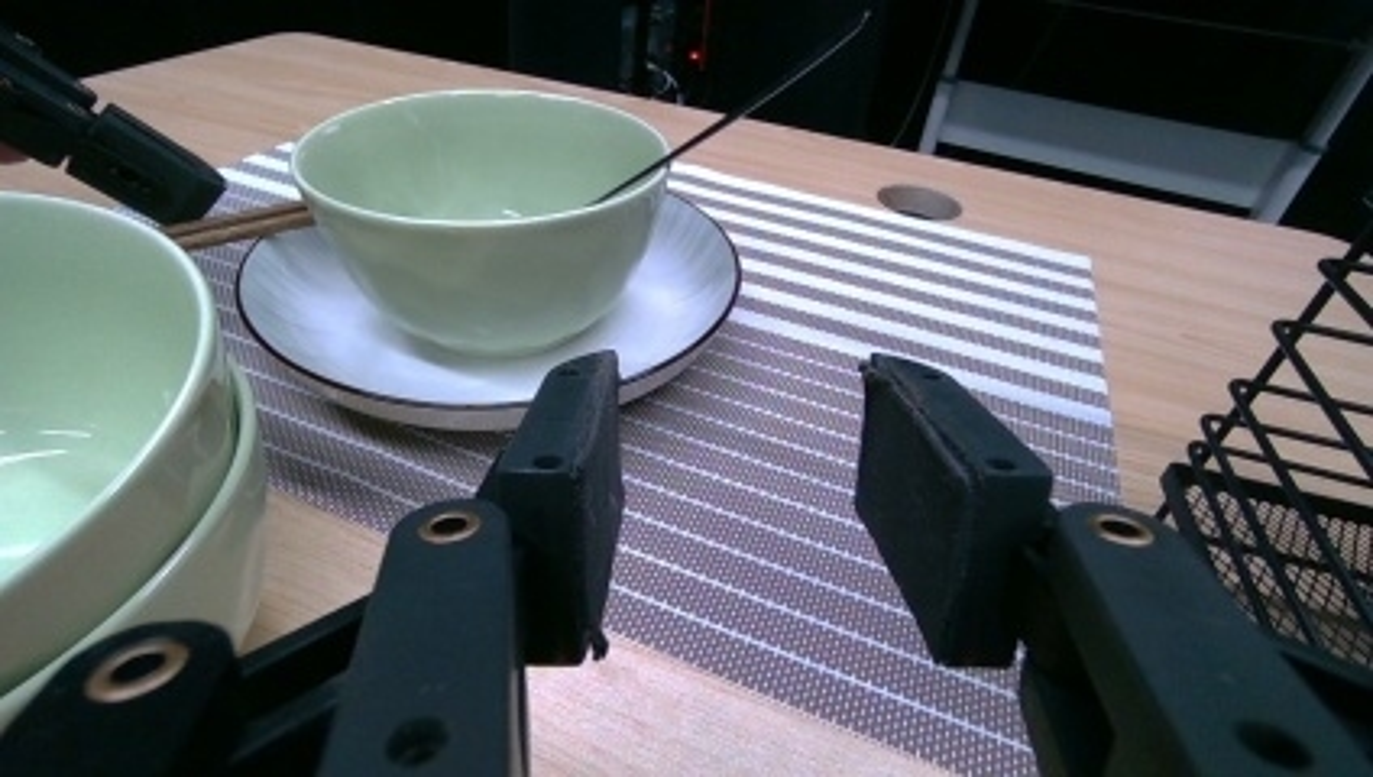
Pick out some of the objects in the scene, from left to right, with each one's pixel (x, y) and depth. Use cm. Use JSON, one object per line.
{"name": "light green bowl", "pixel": [118, 435], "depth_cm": 16.6}
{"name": "light green bowl", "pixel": [215, 577], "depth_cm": 12.4}
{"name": "wooden chopsticks", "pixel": [267, 221], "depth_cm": 26.4}
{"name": "white plate", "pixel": [296, 299], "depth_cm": 25.4}
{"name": "light green bowl", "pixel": [480, 199], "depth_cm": 28.9}
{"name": "striped woven placemat", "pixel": [746, 558], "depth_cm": 20.2}
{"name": "black wire basket", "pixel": [1277, 490], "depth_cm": 19.6}

